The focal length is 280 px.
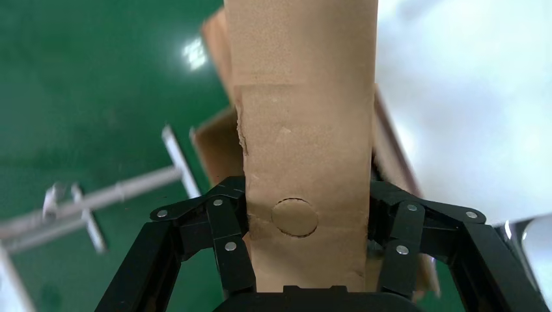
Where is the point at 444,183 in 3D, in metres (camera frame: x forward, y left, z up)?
(0.551, -0.328, -0.048)

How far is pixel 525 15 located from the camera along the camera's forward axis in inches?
17.68

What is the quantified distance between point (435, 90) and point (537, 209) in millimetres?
284

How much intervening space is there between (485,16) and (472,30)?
26 millimetres

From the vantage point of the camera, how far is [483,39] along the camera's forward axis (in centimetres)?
47.4

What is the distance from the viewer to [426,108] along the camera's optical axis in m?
0.529

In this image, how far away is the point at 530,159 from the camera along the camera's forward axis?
49.3 cm

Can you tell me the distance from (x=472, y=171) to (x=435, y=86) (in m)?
0.178

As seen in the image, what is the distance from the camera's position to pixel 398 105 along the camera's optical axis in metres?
0.543

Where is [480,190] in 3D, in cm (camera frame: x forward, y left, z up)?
(53.4, -38.7, -6.0)

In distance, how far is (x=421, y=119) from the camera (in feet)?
1.761

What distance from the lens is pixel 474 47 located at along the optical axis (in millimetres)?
481

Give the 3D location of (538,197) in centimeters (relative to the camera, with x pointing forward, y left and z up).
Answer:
(50.3, -46.8, -6.8)

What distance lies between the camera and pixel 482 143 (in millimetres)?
513

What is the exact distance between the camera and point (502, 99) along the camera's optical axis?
0.486 metres

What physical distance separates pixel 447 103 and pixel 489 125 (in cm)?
8.0

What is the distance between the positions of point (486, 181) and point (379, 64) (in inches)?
11.79

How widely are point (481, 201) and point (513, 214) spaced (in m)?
0.057
